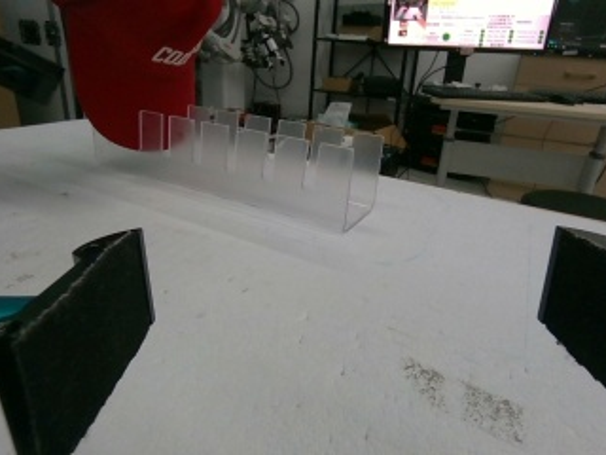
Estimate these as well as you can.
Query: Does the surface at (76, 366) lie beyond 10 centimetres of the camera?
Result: Nope.
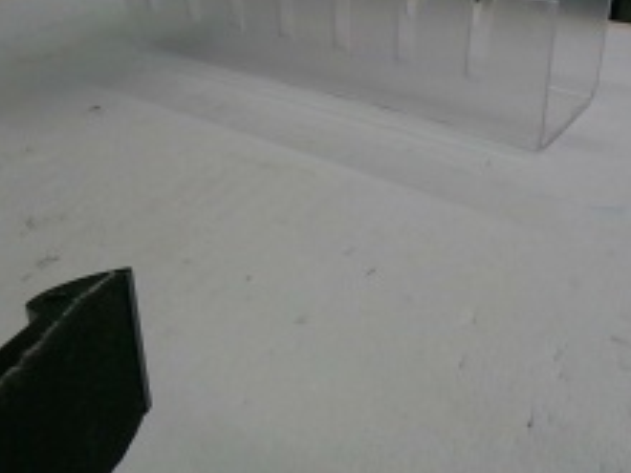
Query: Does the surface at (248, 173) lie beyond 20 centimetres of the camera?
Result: Yep.
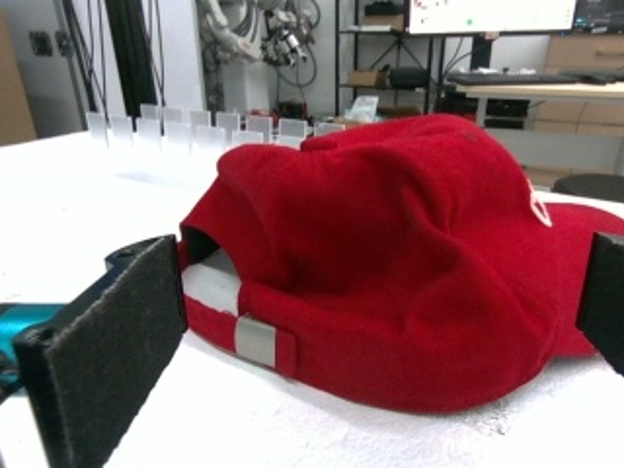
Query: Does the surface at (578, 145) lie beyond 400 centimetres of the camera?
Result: Nope.
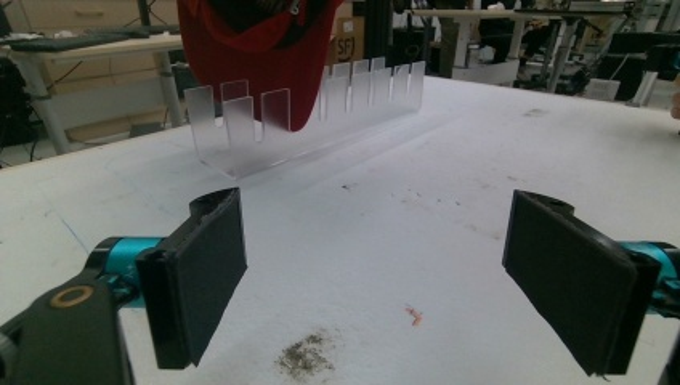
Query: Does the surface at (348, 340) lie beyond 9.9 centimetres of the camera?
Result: Yep.
